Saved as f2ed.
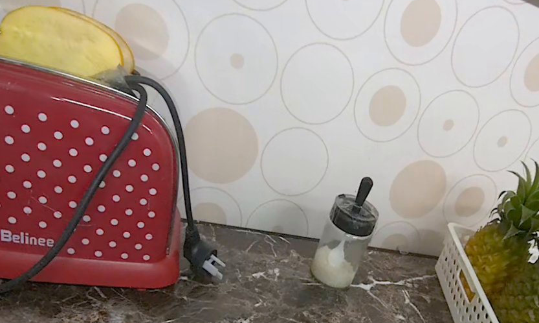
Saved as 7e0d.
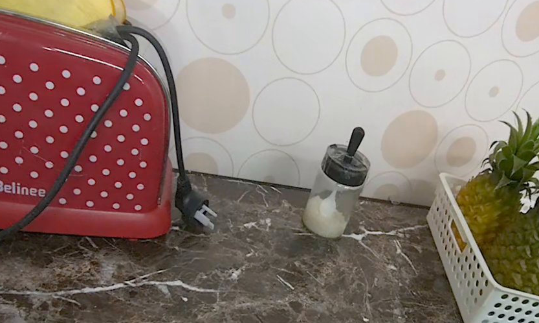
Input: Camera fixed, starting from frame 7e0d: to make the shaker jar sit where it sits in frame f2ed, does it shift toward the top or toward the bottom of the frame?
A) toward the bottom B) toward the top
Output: A) toward the bottom
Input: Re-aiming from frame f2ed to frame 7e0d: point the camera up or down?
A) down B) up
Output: A) down
